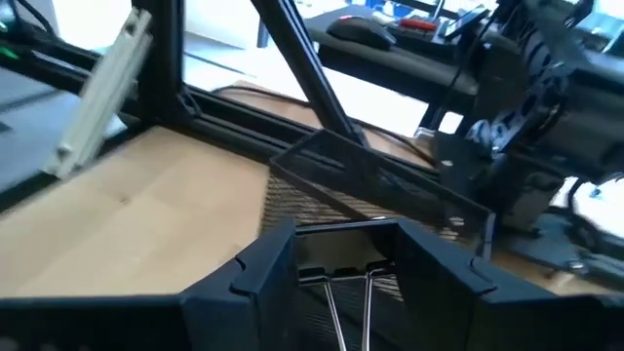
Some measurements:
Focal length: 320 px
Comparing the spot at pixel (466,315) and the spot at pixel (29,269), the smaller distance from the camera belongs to the spot at pixel (466,315).
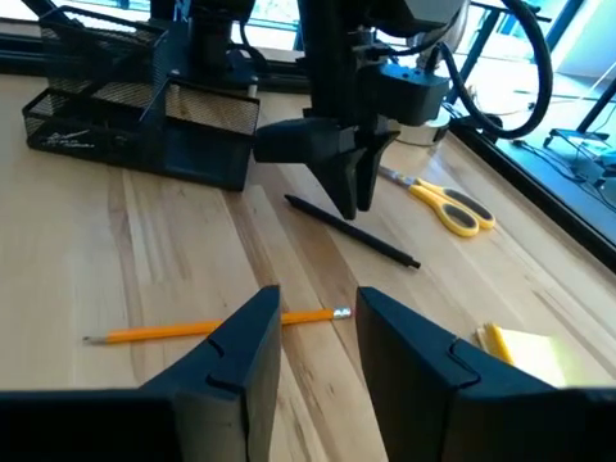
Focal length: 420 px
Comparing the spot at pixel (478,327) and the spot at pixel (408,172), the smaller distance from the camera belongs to the spot at pixel (478,327).
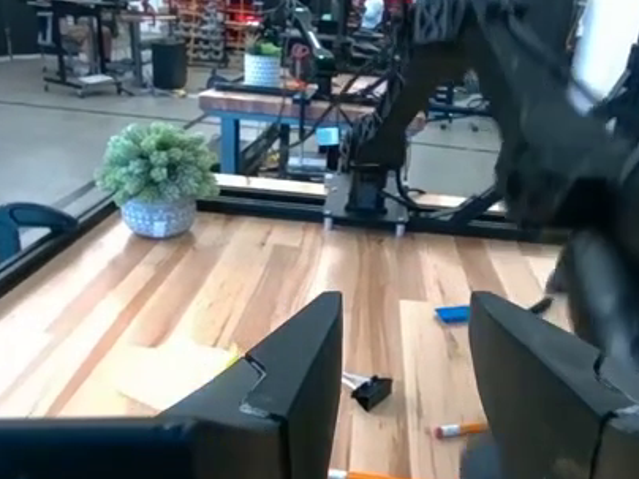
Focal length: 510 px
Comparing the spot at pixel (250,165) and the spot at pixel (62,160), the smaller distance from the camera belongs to the spot at pixel (250,165).
